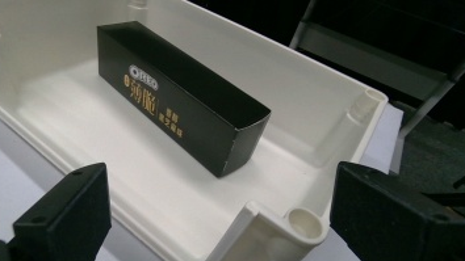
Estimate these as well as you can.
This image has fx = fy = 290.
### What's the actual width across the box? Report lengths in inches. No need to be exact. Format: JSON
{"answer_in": 3}

